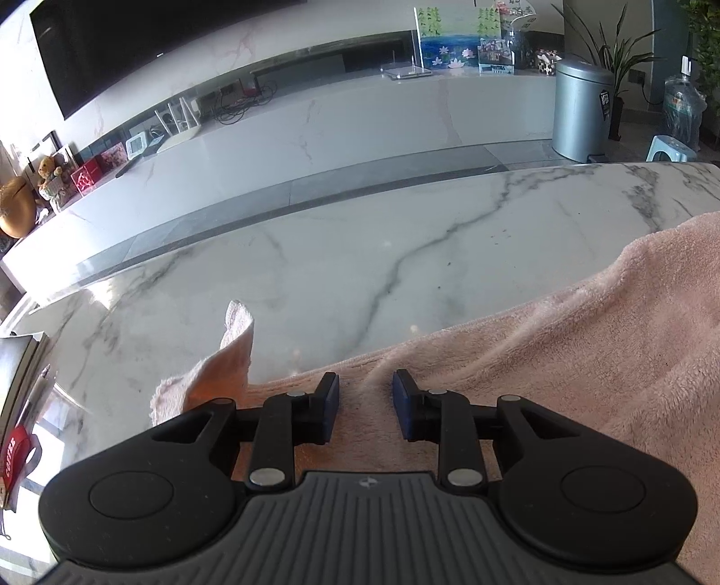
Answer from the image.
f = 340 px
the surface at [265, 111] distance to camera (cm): 103.4
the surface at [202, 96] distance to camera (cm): 109.2
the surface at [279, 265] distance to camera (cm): 25.1
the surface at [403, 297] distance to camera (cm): 20.8
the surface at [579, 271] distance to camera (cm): 19.6
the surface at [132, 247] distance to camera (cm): 118.6
